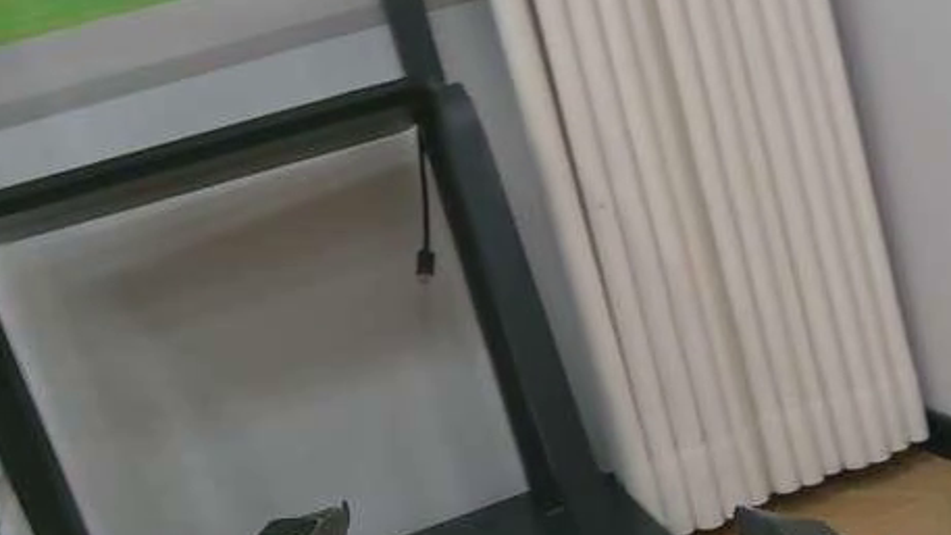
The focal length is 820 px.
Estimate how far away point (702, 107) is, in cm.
90.1
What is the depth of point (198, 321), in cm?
98.1
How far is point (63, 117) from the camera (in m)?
0.92
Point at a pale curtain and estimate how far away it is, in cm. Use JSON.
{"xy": [681, 142], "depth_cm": 90.7}
